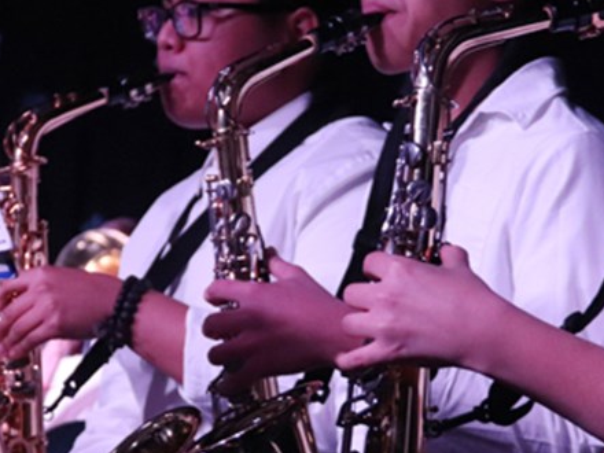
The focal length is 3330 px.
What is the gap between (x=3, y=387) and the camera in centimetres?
670

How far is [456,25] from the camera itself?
5581 mm

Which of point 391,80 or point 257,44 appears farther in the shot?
point 391,80

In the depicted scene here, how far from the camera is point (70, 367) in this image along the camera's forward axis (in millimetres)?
8650

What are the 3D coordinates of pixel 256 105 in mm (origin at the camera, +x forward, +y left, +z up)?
(6941, 96, 253)

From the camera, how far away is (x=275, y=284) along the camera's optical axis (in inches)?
201

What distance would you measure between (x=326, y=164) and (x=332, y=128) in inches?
12.5

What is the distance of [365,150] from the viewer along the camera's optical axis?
256 inches

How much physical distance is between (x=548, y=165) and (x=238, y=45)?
1.62m

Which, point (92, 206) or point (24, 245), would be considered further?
point (92, 206)

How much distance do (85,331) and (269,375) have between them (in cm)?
120

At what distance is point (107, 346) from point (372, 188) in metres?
0.62

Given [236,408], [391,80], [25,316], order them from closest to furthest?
[236,408] → [25,316] → [391,80]

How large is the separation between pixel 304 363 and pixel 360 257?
1.77 feet

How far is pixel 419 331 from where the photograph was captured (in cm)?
405

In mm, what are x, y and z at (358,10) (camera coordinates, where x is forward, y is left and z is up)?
(6710, -115, 435)

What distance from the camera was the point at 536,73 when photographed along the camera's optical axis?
5827 millimetres

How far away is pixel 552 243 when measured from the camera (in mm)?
5363

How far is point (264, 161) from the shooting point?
680cm

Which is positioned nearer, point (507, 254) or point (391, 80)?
point (507, 254)

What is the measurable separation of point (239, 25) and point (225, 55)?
70mm

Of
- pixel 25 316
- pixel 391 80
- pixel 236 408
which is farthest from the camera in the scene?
pixel 391 80

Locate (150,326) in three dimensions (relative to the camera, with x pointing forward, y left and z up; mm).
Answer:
(6016, 274, -180)
